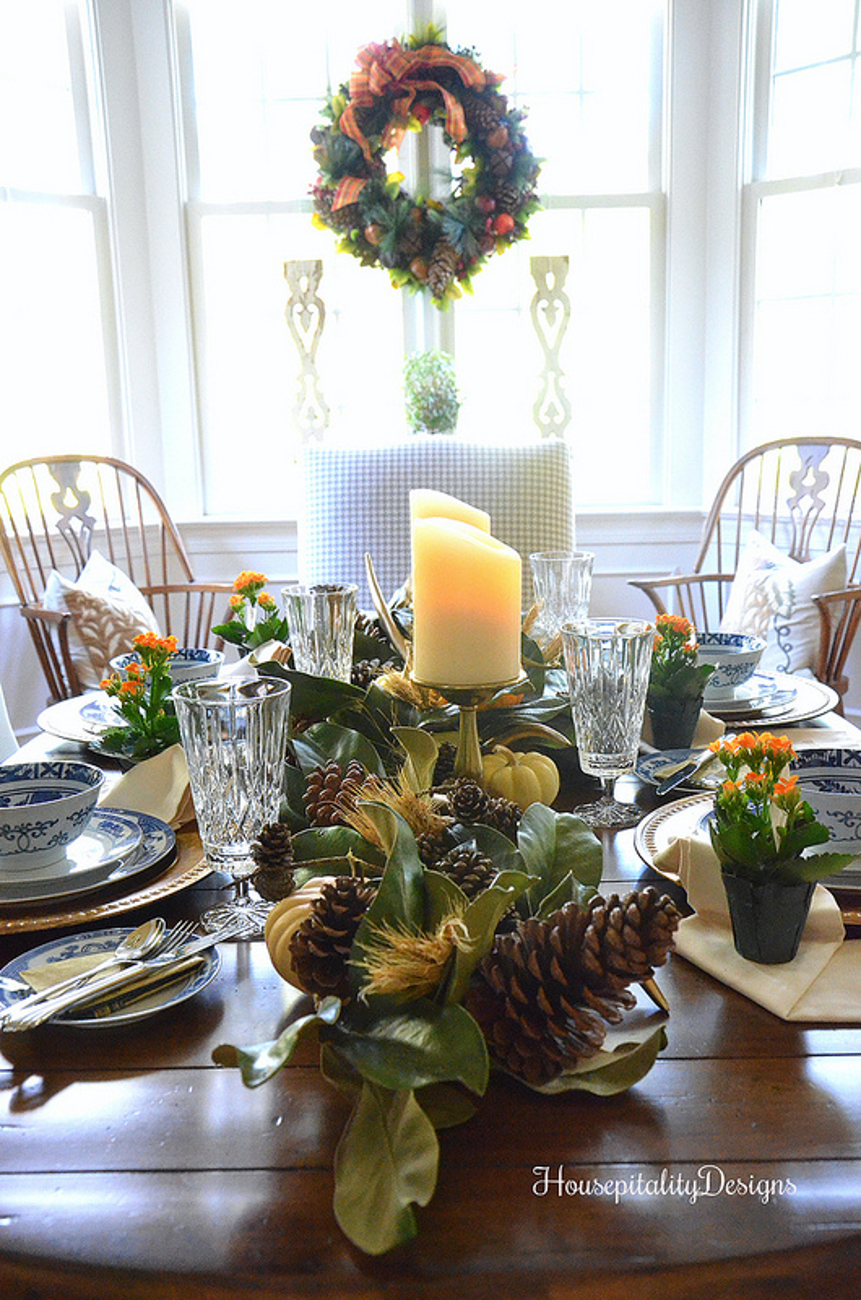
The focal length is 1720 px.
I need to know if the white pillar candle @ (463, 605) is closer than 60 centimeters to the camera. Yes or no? no
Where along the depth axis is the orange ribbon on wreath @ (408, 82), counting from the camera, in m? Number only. 4.045
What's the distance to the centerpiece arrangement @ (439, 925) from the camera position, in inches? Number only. 47.4
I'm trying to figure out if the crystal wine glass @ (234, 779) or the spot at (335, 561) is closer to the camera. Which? crystal wine glass @ (234, 779)
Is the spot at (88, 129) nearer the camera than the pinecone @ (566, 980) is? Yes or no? no
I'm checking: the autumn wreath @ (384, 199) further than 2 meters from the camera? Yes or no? yes
